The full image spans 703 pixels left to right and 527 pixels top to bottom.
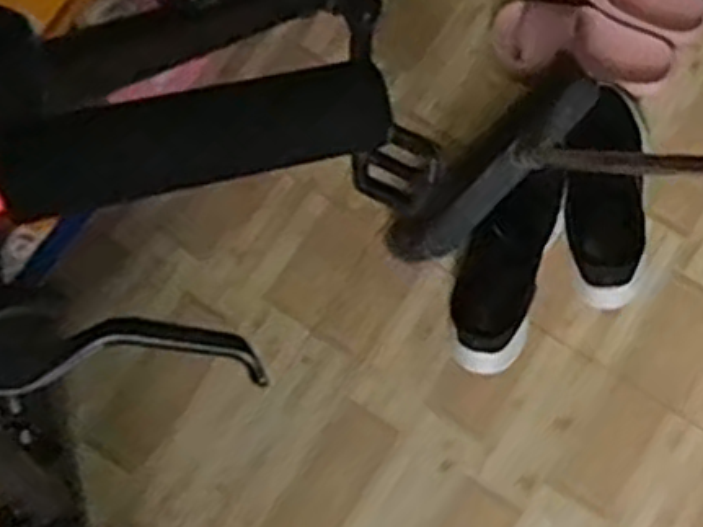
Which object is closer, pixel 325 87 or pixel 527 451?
pixel 325 87

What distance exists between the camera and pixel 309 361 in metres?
1.25

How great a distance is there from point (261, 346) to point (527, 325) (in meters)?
0.32

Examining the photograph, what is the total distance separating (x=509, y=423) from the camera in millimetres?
1179

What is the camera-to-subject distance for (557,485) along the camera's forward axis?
1155mm

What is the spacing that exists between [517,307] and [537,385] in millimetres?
102

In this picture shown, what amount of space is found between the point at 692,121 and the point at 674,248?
16.7cm

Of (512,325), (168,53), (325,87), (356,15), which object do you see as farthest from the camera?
(512,325)

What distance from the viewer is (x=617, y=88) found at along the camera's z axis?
46.62 inches

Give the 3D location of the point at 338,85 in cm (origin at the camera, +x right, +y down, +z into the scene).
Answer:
(-0.4, -6.4, 35.7)

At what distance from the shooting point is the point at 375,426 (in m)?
1.23

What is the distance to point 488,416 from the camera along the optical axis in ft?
3.89

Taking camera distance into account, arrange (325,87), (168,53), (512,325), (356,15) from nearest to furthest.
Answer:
(325,87) → (168,53) → (356,15) → (512,325)

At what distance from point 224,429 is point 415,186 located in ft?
1.26

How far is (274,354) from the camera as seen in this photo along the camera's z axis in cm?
125.4

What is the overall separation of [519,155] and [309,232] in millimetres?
283

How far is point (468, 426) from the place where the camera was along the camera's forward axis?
3.904 feet

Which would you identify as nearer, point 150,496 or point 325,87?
point 325,87

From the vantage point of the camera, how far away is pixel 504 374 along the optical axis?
1.18 m

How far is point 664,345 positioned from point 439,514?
0.33m

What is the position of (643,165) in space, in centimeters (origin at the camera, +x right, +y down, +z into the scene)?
(25.6, -8.6, 83.3)

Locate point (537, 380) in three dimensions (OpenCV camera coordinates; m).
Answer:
(0.223, 0.142, 1.170)
